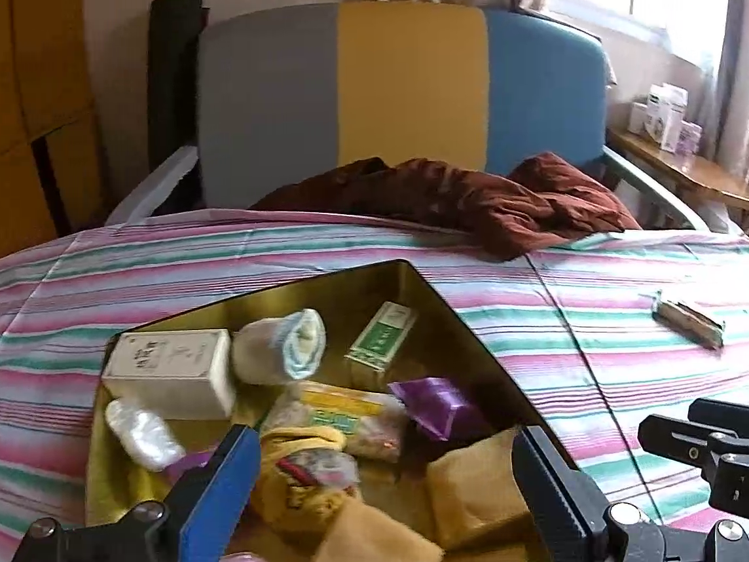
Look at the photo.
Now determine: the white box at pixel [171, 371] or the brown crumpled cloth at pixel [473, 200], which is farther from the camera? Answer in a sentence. Checking the white box at pixel [171, 371] against the brown crumpled cloth at pixel [473, 200], the farther from the camera turns out to be the brown crumpled cloth.
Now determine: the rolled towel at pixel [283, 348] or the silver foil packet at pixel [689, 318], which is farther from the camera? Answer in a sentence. Checking the rolled towel at pixel [283, 348] against the silver foil packet at pixel [689, 318], the farther from the camera turns out to be the silver foil packet.
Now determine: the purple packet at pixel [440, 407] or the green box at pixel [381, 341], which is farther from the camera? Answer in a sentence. Checking the purple packet at pixel [440, 407] against the green box at pixel [381, 341], the farther from the camera turns out to be the green box.
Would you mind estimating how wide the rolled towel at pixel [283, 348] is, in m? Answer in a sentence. The rolled towel at pixel [283, 348] has a width of 0.050 metres.
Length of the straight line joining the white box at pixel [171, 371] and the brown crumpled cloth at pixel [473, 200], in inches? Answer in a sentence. The 3D distance between the white box at pixel [171, 371] and the brown crumpled cloth at pixel [473, 200] comes to 14.9 inches.
